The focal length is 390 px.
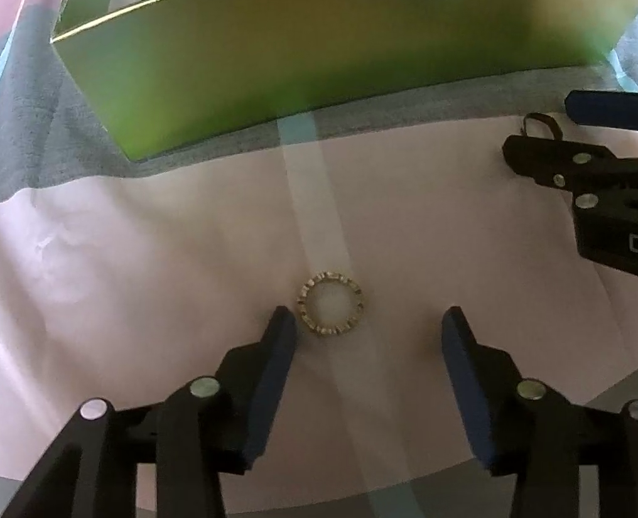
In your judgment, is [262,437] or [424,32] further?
[424,32]

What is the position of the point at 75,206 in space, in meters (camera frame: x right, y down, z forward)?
(-0.105, -0.019, 0.140)

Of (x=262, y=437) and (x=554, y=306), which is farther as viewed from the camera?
(x=554, y=306)

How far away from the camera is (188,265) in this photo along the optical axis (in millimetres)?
135

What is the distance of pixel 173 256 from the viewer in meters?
0.136

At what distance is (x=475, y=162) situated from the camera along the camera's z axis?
0.148 metres

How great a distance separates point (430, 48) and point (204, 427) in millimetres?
152

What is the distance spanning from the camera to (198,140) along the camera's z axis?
0.150 m

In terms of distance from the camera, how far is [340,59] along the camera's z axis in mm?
130

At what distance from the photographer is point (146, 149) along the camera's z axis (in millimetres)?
143

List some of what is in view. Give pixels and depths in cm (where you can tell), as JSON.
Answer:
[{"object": "bedsheet", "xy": [114, 271], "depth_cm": 13.3}, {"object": "small studded ring", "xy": [330, 302]}]

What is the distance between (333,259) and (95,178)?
4.25 inches

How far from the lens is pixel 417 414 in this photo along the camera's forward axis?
12.0 centimetres

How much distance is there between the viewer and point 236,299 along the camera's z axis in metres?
0.132

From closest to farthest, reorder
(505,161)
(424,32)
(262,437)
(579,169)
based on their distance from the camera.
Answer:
(262,437), (579,169), (424,32), (505,161)

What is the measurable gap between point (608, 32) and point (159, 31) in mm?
222

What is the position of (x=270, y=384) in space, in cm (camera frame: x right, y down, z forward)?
(-1.3, 3.2, 9.4)

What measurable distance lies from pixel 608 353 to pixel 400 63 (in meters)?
0.150
